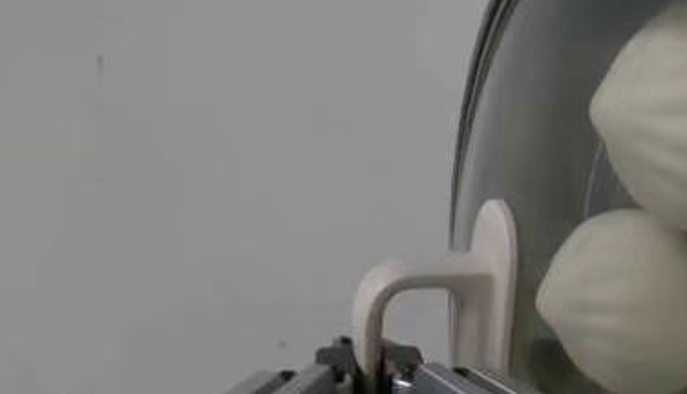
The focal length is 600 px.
**From this vantage point, how far off is the spot at pixel 346,37? Use centimetres. Leave out the unit.**
47.2

**Estimate depth: the spot at pixel 596,279. Use centimetres. Leave out the unit.**
23.3

**What's the z-distance of the spot at pixel 245,19 from the camera? Use centimetres. Leave out the unit.**
46.6

**Guess how far the spot at pixel 658,148 is from the lens. Use centimetres. Leave out the unit.**
18.1

